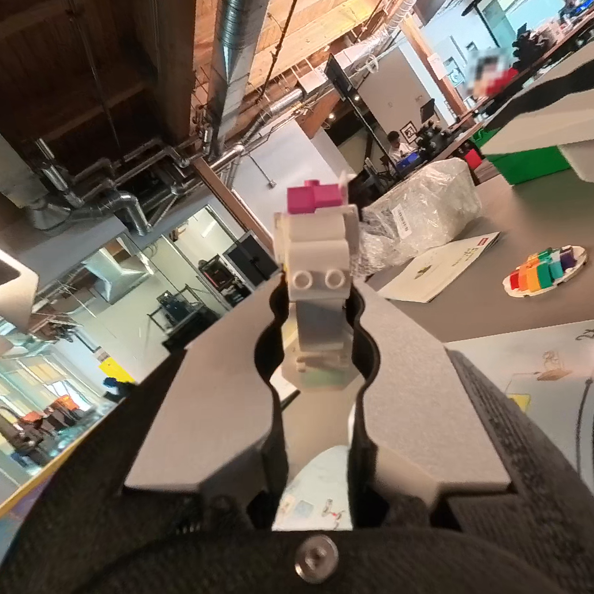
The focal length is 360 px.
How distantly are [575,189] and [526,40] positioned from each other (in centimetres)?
451.9

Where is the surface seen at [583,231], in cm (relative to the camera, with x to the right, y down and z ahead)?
(25.5, -5.7, 30.1)

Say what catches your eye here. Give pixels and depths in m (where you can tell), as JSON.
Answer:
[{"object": "thin white leaflet", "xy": [438, 268], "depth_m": 0.477}, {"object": "clear crinkled plastic bag", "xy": [415, 222]}]

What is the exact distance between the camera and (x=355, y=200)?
2168 millimetres

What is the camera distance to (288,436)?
377 mm

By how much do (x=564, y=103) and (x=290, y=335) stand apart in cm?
19.8

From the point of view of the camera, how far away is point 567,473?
2.37 inches

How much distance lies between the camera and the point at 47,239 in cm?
460.8

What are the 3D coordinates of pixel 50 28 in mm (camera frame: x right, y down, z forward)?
(-1963, -2144, 3152)

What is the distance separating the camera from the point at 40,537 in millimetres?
57

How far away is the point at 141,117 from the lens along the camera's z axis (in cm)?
496.9

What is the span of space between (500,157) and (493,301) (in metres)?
0.33

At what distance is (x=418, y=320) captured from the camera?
38.7 centimetres

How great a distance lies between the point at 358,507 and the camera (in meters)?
0.19

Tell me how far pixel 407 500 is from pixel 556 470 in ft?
0.10
